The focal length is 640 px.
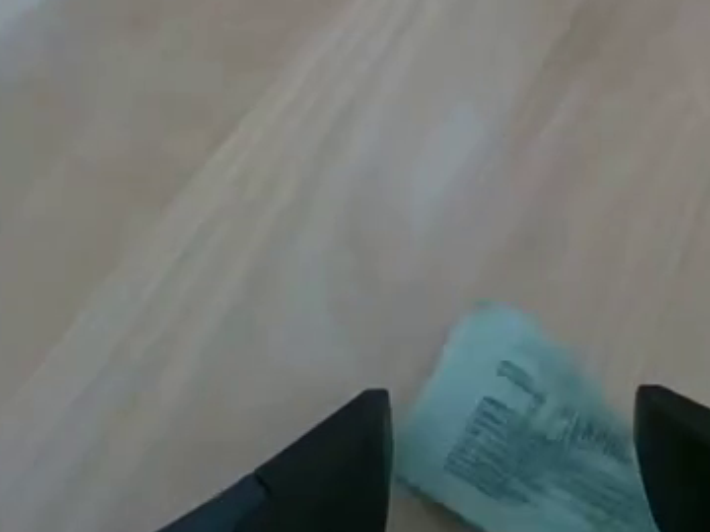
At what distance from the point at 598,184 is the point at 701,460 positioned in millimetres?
73

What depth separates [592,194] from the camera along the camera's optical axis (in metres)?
0.133

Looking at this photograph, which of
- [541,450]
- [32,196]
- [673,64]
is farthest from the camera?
[673,64]

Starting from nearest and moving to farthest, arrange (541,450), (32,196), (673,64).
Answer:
(541,450) < (32,196) < (673,64)

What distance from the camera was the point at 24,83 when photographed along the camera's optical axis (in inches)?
5.27

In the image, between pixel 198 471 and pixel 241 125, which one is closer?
pixel 198 471

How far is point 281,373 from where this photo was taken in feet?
0.376

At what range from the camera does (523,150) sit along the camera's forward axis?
0.136 m

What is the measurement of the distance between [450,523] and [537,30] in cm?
11.3

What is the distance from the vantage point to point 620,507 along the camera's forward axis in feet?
0.335

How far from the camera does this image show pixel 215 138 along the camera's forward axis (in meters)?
0.132

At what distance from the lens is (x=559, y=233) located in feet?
0.423

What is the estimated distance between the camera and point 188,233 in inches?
4.87

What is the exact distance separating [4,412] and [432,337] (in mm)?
71

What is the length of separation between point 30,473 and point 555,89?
12.7cm

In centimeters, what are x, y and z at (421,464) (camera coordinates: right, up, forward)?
(1.1, -3.3, 10.5)

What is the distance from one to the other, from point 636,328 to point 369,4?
9.3 centimetres

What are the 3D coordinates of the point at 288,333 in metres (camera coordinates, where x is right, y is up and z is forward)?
(-0.011, -0.012, 0.118)

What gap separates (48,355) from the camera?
0.114 metres

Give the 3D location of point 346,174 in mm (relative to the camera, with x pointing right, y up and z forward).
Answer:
(-1, 18, 131)

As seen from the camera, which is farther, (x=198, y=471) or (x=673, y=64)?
(x=673, y=64)

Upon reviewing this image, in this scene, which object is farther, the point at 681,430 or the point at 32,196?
the point at 32,196
